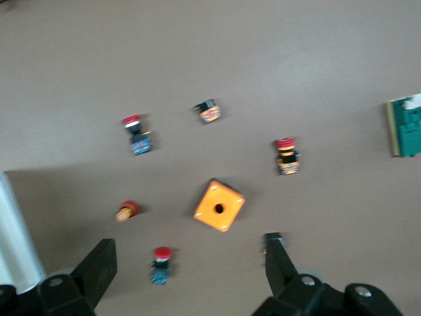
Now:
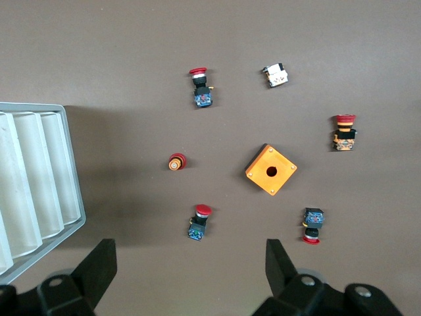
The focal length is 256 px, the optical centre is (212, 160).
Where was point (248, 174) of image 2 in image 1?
[198, 215]
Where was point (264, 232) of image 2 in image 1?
[228, 264]
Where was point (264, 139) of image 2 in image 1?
[211, 173]
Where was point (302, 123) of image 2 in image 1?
[245, 152]
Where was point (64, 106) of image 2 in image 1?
[5, 172]
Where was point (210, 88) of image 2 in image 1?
[145, 134]
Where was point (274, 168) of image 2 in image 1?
[221, 205]
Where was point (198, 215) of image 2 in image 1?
[158, 260]
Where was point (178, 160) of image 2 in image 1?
[127, 210]
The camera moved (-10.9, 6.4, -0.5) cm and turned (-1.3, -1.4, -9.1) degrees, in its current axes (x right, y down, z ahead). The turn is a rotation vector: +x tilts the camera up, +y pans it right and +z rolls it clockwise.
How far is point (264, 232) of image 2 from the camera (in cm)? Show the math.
In image 1: (228, 264)
Lens distortion: small
Corrected for the turn = (228, 264) rotated by (1.3, 1.4, 9.1) degrees = (218, 259)
Disparity in x = 218 - 264 = -46 px
Pixels from centre = 218 - 212 = 6 px
Depth = (focal length * move right - pixels from centre * move ahead) / disparity = (256 * (-10.9) - 6 * (-0.5)) / (-46) = (-2790.4 - (-3)) / (-46) = -2787.4 / (-46) = 60.6 cm
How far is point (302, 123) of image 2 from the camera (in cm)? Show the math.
In image 1: (245, 152)
Lens distortion: small
Corrected for the turn = (245, 152) rotated by (1.3, 1.4, 9.1) degrees = (253, 152)
Disparity in x = 253 - 302 = -49 px
Pixels from centre = 253 - 212 = 41 px
Depth = (focal length * move right - pixels from centre * move ahead) / disparity = (256 * (-10.9) - 41 * (-0.5)) / (-49) = (-2790.4 - (-20.5)) / (-49) = -2769.9 / (-49) = 56.5 cm
